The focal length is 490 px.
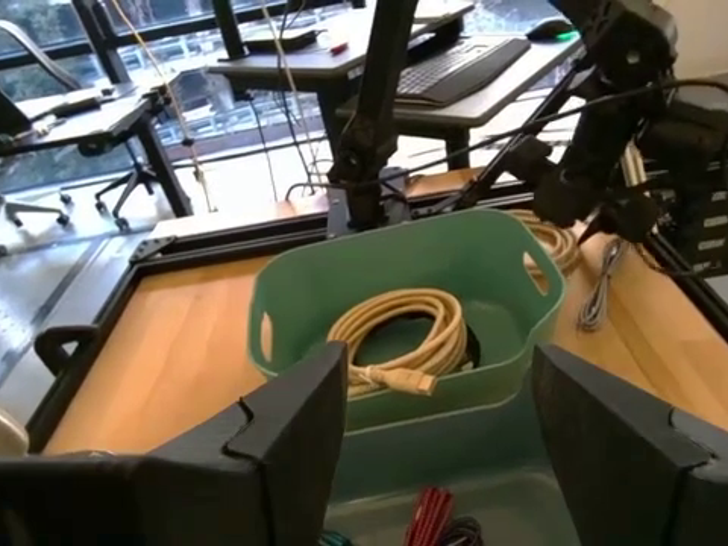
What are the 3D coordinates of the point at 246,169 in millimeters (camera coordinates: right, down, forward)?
(-752, -667, 3211)

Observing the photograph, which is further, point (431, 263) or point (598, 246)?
point (598, 246)

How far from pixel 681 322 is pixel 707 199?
322 mm

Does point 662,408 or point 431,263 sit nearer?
point 662,408

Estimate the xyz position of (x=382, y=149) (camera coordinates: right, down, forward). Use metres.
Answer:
(0.026, -0.167, 0.665)

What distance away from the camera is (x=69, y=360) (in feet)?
2.079

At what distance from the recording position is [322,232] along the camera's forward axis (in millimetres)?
774

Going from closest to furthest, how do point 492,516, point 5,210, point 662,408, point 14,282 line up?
point 662,408 → point 492,516 → point 14,282 → point 5,210

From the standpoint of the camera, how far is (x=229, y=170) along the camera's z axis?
3224 mm

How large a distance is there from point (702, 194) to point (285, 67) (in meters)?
0.888

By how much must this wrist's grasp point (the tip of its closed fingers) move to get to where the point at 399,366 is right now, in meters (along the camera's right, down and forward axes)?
(0.013, 0.057, 0.297)

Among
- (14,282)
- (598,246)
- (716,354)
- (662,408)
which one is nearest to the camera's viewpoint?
(662,408)

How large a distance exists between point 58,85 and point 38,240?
0.971 metres

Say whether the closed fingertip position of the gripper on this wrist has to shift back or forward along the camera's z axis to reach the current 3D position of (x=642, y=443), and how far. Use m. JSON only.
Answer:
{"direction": "back", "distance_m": 0.045}

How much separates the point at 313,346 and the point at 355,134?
286 mm

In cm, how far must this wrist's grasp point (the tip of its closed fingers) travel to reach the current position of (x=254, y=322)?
36.7

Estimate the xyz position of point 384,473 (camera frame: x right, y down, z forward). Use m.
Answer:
(0.017, 0.165, 0.401)

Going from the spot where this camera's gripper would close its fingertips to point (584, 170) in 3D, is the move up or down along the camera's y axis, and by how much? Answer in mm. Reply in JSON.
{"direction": "up", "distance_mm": 131}

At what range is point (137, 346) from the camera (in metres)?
0.648

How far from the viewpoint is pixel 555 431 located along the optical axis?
9.0cm

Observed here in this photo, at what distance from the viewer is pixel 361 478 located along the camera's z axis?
400 millimetres

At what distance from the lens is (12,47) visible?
10.406ft

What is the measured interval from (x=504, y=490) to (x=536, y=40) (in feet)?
4.019

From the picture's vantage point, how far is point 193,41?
3.300 m

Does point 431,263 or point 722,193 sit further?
point 722,193

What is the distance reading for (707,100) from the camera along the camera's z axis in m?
0.463

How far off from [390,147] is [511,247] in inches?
10.21
